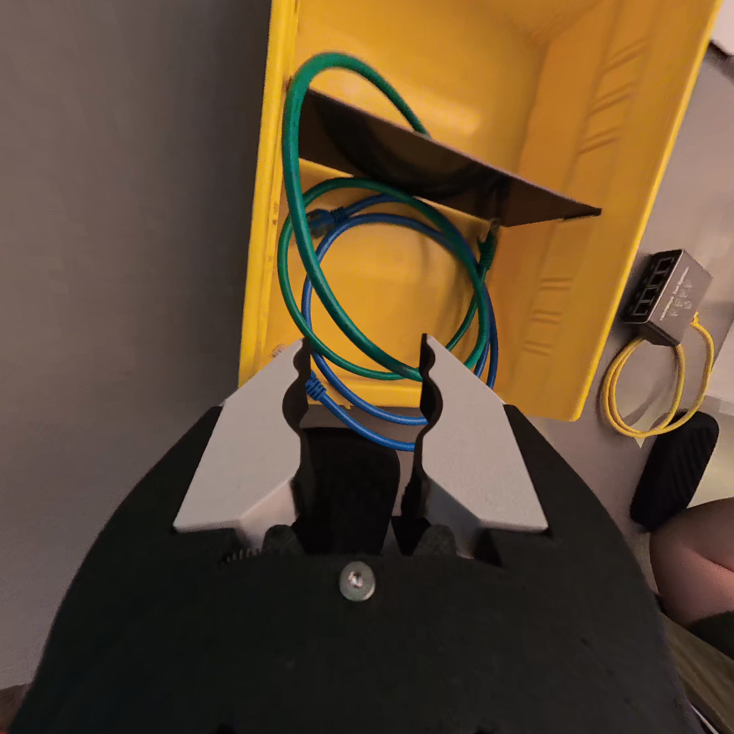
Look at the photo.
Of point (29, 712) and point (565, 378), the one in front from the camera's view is point (29, 712).
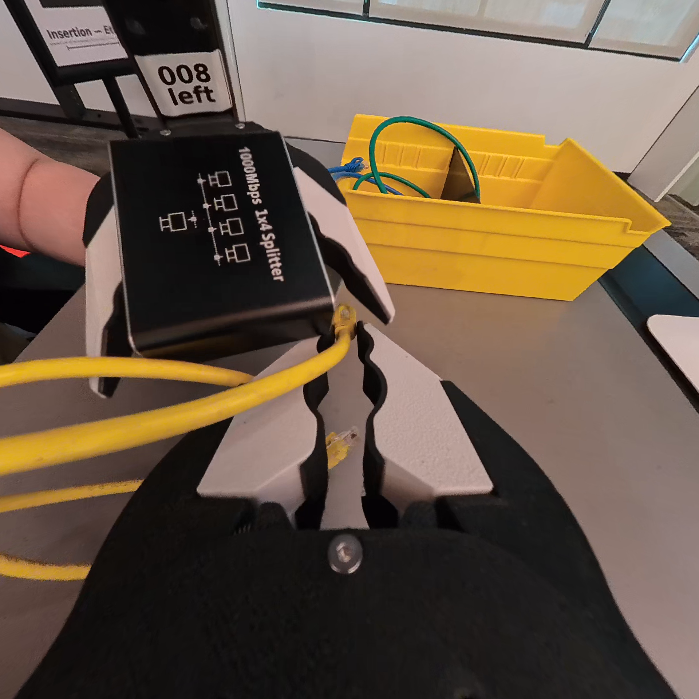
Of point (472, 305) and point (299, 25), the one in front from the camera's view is point (472, 305).
